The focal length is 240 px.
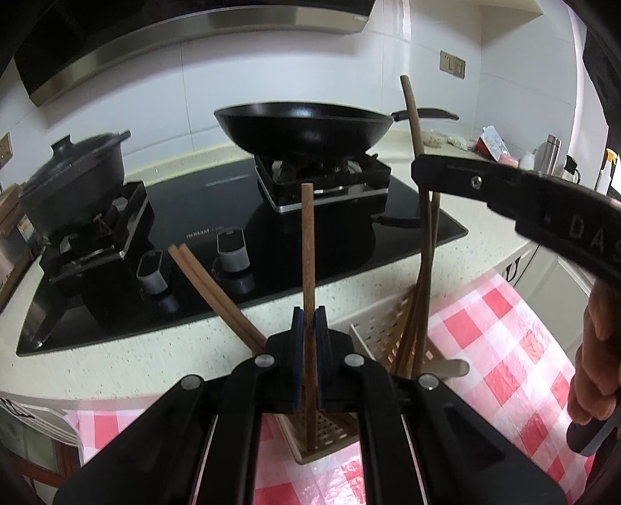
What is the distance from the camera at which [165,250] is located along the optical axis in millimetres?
301

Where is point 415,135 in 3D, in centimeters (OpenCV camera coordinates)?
(5.7, -6.4, 10.8)

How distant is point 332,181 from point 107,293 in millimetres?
374

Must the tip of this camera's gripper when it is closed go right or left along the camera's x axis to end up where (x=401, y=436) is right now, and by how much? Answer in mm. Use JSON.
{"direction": "right", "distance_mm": 24}

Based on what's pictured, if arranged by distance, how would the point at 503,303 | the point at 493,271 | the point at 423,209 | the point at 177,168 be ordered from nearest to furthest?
the point at 423,209
the point at 493,271
the point at 503,303
the point at 177,168

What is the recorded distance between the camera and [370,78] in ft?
1.961

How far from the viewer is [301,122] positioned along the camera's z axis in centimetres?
24.9

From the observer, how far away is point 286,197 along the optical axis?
35.1 cm

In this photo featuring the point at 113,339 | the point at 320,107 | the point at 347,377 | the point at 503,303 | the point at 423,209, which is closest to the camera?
the point at 347,377

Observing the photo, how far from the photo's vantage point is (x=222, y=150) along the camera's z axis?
586 mm

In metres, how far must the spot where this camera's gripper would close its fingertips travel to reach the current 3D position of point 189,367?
0.140

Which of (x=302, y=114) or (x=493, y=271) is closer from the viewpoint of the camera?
(x=493, y=271)

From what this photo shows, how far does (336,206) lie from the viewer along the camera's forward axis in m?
0.377

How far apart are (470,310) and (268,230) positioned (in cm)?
35.2

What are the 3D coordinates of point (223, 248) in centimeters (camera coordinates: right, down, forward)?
(-9.3, -0.8, 24.8)

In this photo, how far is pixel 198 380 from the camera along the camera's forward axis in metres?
0.066

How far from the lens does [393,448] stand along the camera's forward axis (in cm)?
4.2

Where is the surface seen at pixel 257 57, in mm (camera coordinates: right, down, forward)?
(-138, -524, 461)

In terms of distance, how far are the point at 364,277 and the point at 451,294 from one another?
0.368ft

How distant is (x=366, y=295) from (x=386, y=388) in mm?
187

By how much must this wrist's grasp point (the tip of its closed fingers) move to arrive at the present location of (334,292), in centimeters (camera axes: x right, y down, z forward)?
(2.7, 0.4, 12.1)

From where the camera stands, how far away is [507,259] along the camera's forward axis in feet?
0.984

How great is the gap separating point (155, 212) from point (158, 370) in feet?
1.063

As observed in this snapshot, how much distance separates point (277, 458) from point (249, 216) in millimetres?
333

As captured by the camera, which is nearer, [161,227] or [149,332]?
[149,332]

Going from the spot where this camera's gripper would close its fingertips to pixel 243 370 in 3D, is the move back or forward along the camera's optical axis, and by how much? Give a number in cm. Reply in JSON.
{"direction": "back", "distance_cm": 5.7}

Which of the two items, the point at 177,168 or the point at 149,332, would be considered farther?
the point at 177,168
